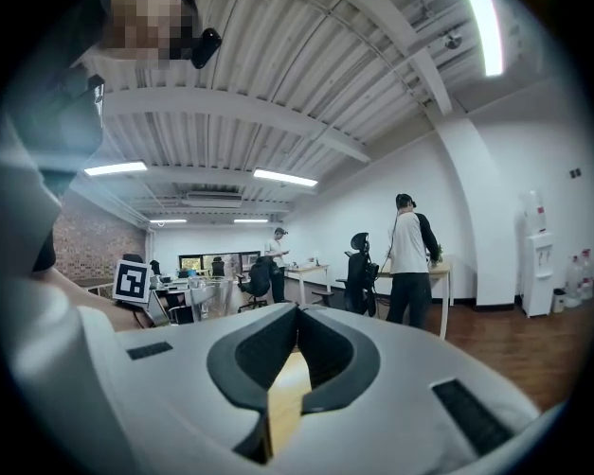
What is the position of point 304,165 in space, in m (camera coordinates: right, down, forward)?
(0.170, -1.615, 2.960)

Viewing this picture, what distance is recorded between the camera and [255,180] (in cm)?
300.7

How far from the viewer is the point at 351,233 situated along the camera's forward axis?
3079 millimetres

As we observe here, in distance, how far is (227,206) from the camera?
3.90 meters

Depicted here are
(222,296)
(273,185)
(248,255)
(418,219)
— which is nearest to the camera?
(222,296)

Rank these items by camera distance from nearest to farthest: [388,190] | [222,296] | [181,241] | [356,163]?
[222,296] → [388,190] → [356,163] → [181,241]

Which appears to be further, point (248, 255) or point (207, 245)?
point (248, 255)

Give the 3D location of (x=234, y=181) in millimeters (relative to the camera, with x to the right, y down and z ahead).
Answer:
(-1338, -1200, 2778)

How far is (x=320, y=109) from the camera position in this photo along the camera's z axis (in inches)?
61.79

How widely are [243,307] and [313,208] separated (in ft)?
10.45

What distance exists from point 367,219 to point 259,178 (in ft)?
8.26

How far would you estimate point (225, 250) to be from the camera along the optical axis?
16.103 ft

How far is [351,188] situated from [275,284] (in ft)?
8.59

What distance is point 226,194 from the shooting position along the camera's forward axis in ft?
11.32

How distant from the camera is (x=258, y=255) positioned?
5.67 meters

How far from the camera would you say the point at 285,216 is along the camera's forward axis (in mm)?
5609

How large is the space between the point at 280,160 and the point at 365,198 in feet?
6.24

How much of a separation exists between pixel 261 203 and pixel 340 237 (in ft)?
9.78

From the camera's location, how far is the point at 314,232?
4.21 meters

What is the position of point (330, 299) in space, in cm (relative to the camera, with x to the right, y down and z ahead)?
(38.1, 71.8, 155.8)

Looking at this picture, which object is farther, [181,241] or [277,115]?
[181,241]

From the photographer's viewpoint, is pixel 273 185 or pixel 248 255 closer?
pixel 273 185

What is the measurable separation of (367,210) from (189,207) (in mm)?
4770
